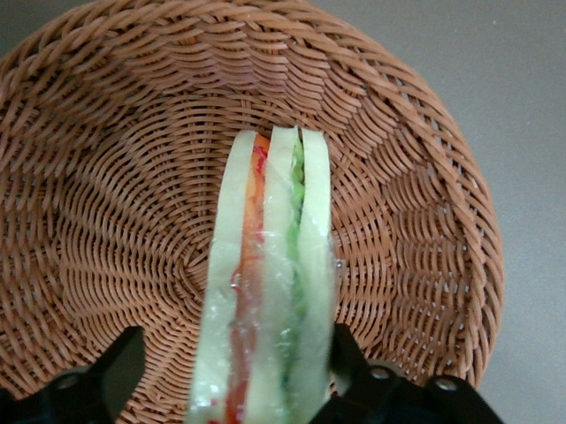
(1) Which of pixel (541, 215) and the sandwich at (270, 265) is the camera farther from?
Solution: pixel (541, 215)
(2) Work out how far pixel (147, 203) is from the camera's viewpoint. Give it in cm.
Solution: 20.8
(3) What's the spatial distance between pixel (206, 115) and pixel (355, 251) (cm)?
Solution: 11.9
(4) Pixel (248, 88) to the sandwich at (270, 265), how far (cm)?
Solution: 10.3
